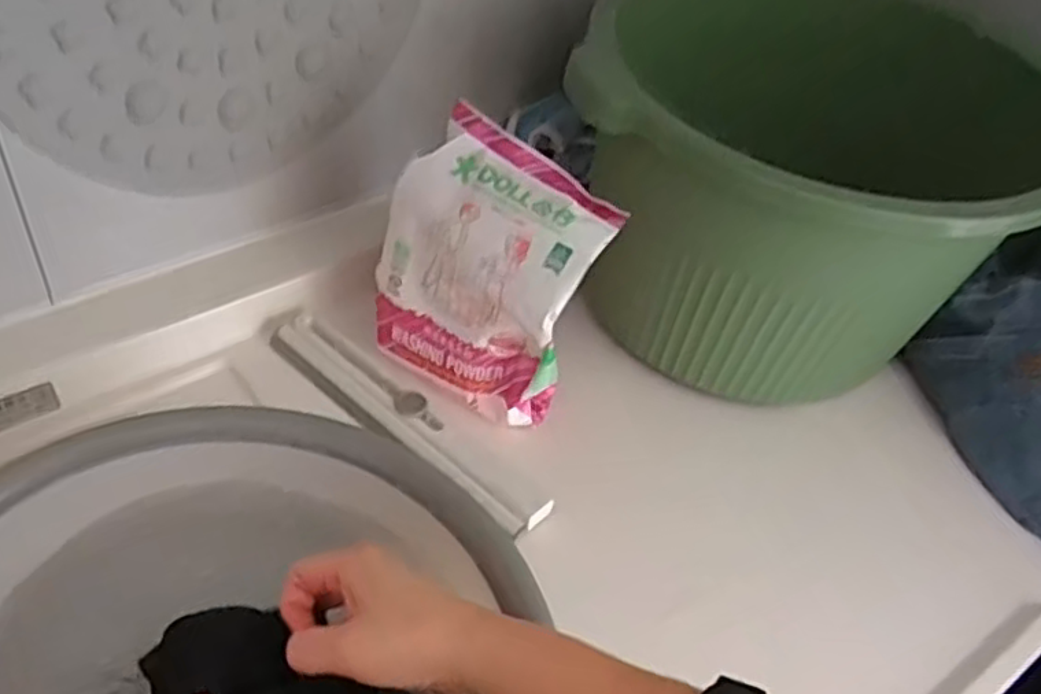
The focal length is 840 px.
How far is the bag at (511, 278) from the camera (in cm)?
65.4
